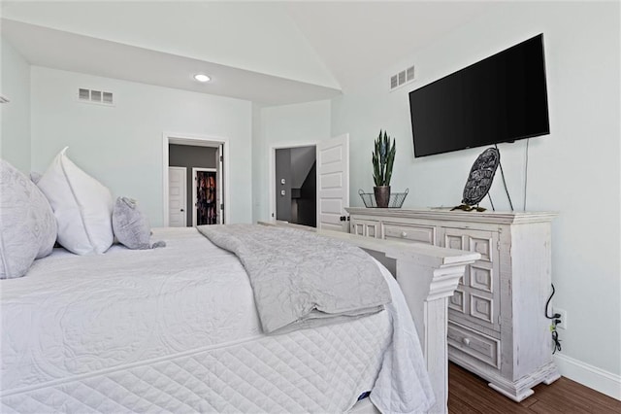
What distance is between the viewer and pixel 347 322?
1.04 metres

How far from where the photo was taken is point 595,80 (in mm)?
1846

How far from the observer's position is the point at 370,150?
3.80m

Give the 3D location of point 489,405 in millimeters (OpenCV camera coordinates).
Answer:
(929, 1030, 1629)

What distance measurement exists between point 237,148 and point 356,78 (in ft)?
6.21

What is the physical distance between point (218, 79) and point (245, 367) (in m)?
3.55

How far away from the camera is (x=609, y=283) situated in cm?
178

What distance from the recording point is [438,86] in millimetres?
2719

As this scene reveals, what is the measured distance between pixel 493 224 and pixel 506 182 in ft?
2.17

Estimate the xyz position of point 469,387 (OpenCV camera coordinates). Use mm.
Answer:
(905, 1027, 1790)

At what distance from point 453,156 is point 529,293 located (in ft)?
4.22

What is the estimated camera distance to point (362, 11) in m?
3.07

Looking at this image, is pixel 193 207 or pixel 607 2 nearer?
pixel 607 2

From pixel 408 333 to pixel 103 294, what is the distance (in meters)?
0.95

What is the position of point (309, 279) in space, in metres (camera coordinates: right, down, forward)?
(0.00, 0.23, 0.99)

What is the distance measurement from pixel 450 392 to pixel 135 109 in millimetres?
4207

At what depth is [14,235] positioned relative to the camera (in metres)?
0.91

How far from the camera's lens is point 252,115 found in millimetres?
4617

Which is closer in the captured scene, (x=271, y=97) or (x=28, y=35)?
(x=28, y=35)

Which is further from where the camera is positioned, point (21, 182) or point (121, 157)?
point (121, 157)

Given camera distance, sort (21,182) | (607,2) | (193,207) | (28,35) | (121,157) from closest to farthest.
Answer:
(21,182), (607,2), (28,35), (121,157), (193,207)

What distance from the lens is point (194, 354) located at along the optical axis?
33.8 inches

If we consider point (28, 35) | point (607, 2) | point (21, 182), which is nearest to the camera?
point (21, 182)
